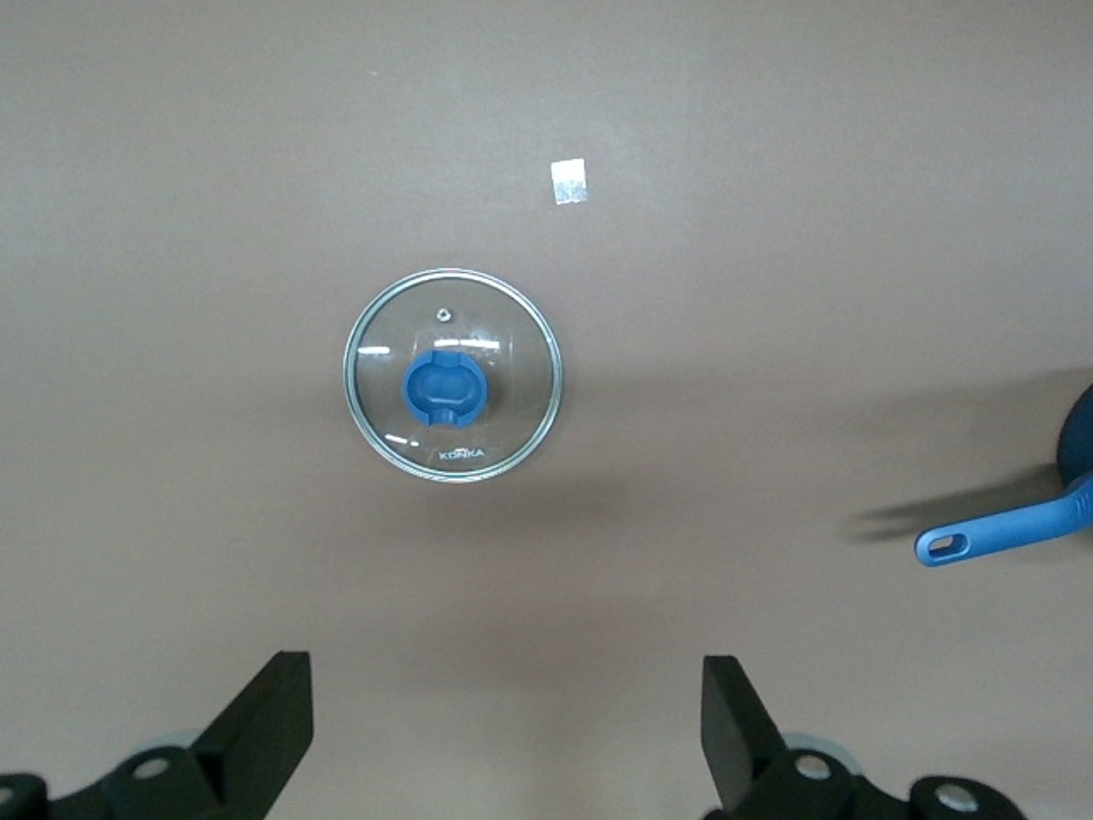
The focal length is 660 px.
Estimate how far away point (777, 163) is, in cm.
50.0
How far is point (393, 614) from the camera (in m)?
0.576
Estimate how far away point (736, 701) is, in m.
0.127
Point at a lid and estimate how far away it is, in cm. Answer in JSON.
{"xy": [455, 376], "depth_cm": 47.5}
